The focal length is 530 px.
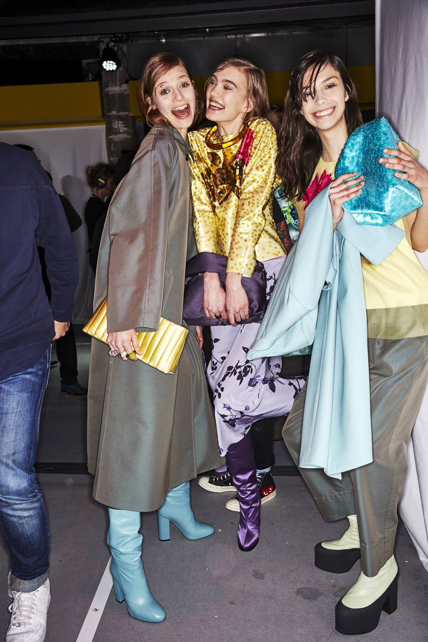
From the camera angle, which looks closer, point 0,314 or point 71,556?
point 0,314

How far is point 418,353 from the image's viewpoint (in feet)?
5.07

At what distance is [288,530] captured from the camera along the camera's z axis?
2215mm

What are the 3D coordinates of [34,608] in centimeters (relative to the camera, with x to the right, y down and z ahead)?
(-56, 90, 164)

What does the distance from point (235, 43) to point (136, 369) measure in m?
6.62

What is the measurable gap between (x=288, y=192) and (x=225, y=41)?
6.16m

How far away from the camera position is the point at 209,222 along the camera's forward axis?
181cm

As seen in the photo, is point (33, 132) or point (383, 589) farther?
point (33, 132)

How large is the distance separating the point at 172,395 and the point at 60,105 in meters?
6.34

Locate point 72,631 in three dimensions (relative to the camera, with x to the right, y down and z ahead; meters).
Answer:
(-0.46, 1.00, 1.69)

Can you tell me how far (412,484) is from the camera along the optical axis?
1.94m

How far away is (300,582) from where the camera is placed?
188cm

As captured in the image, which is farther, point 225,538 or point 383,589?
point 225,538

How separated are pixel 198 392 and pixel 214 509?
0.81 metres

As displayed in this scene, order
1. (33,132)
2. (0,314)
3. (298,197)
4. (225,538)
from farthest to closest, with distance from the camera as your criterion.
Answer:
(33,132)
(225,538)
(298,197)
(0,314)

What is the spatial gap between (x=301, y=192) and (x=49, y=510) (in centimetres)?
182

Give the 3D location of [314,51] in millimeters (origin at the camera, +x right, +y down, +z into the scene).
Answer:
(321, -858, 1677)

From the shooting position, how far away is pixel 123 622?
1729 millimetres

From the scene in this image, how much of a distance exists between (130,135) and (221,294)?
20.4 feet

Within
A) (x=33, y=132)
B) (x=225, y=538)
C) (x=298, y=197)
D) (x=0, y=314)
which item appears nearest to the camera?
(x=0, y=314)

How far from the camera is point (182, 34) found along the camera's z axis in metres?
7.05

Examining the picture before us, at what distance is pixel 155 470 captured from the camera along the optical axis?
1.66m

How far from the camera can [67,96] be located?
271 inches
